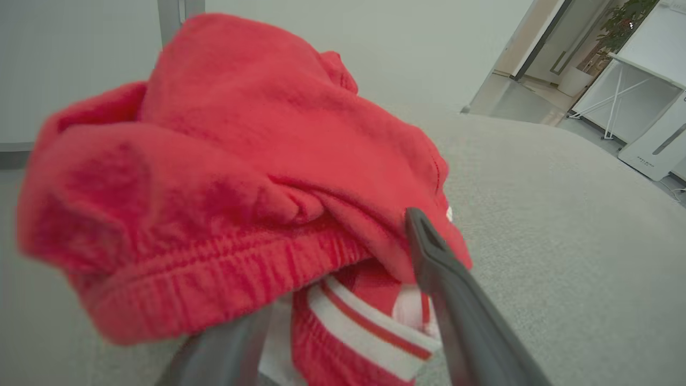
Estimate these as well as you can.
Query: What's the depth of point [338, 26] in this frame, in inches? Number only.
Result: 24.1
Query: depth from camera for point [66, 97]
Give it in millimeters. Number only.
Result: 485
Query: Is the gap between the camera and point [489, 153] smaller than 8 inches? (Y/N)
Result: N.
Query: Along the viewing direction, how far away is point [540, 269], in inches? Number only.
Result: 8.6
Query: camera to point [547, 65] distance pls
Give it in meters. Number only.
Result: 3.234
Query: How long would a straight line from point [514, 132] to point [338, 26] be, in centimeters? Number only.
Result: 45.1
